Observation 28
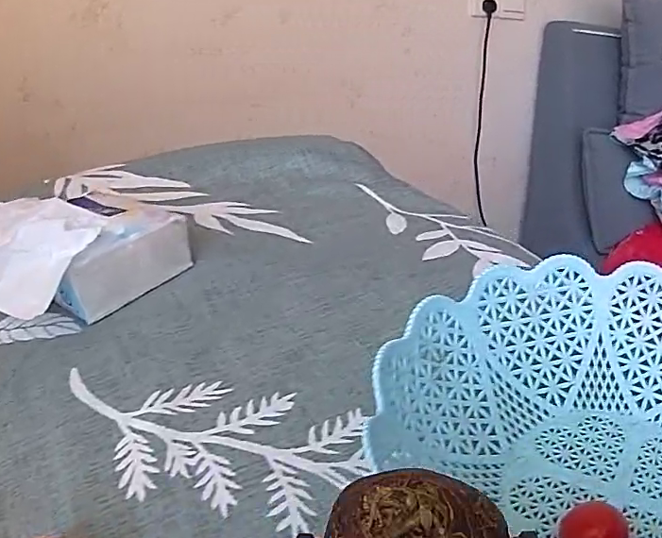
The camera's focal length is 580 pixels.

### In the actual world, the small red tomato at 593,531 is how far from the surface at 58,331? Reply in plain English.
approx 12.7 inches

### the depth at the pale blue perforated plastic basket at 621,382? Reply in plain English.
Roughly 10.3 inches from the viewpoint.

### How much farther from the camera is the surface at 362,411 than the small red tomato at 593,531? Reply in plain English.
Something like 3.9 inches.

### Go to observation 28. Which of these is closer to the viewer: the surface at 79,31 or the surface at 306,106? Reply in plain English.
Looks like the surface at 79,31.

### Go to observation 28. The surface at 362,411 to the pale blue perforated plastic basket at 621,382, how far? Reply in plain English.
Estimated: 5.2 inches.

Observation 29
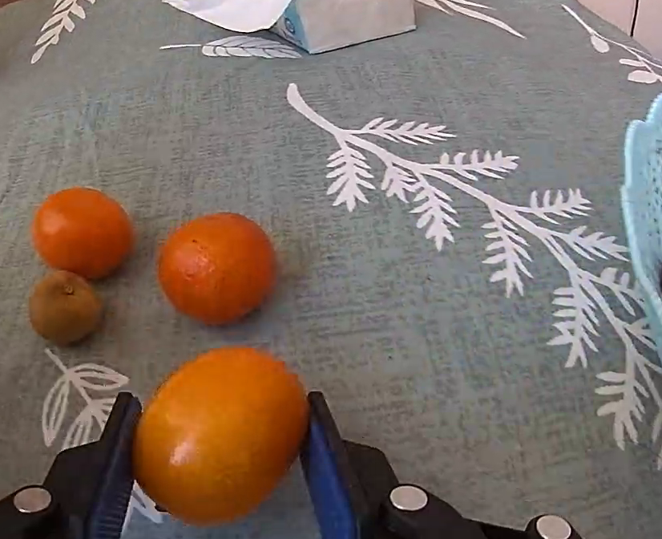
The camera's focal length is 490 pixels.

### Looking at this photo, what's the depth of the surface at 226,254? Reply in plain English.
5.8 inches, roughly.

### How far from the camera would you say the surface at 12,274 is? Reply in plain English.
Estimated at 7.2 inches.

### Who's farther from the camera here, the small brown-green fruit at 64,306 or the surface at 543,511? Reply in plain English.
The small brown-green fruit at 64,306 sits farther back.

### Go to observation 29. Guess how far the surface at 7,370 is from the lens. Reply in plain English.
Somewhere near 5.9 inches.

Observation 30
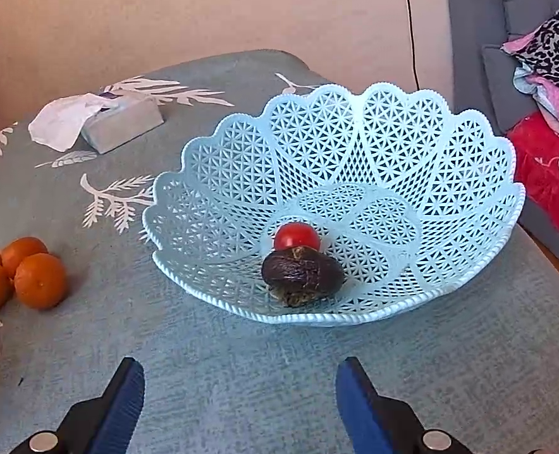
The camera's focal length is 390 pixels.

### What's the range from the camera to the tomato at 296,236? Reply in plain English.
It's about 8.5 inches away.

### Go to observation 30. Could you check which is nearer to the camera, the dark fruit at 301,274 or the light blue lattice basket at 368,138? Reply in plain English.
Pretty sure it's the dark fruit.

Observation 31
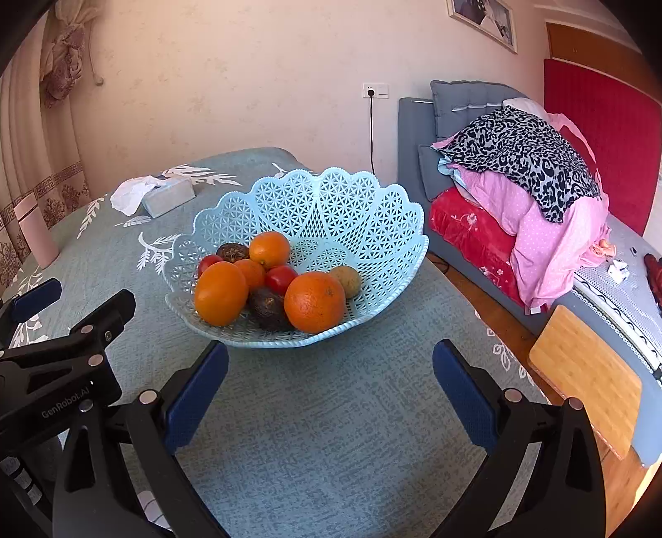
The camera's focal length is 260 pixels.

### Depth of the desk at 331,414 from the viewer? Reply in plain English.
Somewhere near 5.1 inches.

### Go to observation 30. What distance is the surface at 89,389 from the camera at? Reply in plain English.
That's 7.1 inches.

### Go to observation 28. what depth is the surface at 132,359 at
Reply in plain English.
12.5 inches.

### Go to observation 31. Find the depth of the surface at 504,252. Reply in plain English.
37.9 inches from the camera.

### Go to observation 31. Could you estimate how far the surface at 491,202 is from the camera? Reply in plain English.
The camera is 39.9 inches from the surface at 491,202.

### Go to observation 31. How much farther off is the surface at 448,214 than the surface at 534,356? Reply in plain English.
Something like 28.0 inches.

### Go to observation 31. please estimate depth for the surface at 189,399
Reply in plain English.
2.7 inches from the camera.

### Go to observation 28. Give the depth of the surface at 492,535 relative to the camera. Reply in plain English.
Roughly 4.2 inches from the viewpoint.

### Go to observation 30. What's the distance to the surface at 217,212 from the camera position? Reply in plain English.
Looks like 10.4 inches.

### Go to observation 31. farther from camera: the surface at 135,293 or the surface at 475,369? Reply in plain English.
That would be the surface at 135,293.

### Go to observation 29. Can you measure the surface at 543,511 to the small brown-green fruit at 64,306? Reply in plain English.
About 6.5 inches.

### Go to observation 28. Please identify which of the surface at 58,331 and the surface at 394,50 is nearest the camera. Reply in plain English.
Pretty sure it's the surface at 58,331.

